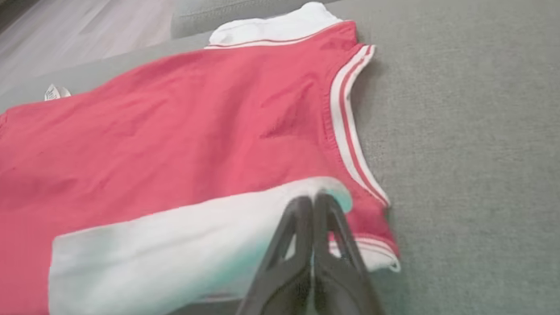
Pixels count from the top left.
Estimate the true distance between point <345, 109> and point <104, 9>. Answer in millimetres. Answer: roughly 2107 millimetres
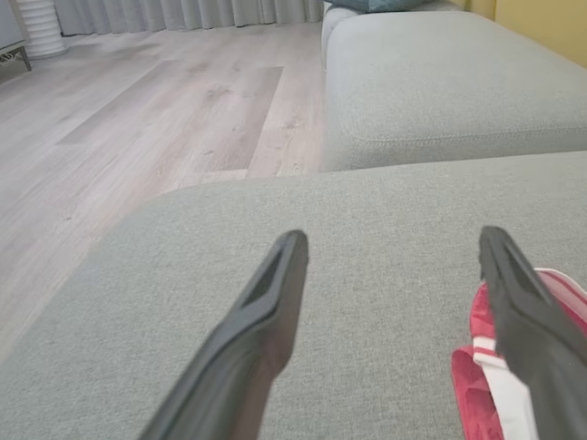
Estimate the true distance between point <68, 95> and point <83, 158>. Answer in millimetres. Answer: roughly 864 millimetres
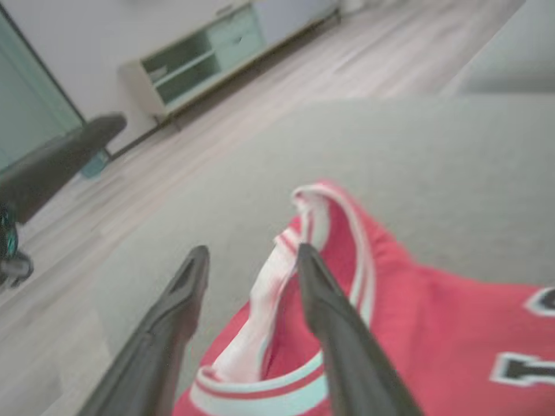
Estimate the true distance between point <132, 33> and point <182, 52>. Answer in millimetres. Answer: roughly 371 millimetres
